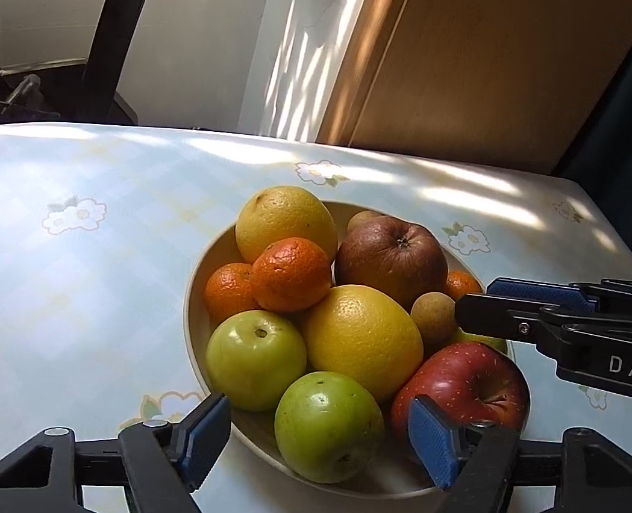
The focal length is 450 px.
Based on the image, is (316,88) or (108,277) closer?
(108,277)

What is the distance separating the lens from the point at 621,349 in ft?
0.413

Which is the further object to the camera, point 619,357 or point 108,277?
point 108,277

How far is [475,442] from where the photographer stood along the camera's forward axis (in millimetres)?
92

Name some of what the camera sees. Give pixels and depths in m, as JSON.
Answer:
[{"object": "bowl", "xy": [200, 304], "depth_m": 0.226}, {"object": "dull apple", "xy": [393, 256], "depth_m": 0.241}]

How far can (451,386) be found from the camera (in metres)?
0.182

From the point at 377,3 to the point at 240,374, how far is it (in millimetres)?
358

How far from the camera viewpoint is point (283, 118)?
0.700m

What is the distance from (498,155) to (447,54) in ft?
0.559

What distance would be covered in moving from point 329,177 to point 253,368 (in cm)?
22.4

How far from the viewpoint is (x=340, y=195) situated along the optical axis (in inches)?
14.34

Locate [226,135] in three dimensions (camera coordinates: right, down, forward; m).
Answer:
(-0.080, -0.109, 0.390)

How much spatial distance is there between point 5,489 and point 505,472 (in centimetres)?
9.4

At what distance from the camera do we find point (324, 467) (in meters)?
0.166

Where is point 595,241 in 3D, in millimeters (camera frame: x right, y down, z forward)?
(323, -24, 451)

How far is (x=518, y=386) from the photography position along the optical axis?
18.9cm

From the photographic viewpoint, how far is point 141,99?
967mm

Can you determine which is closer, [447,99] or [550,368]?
[550,368]
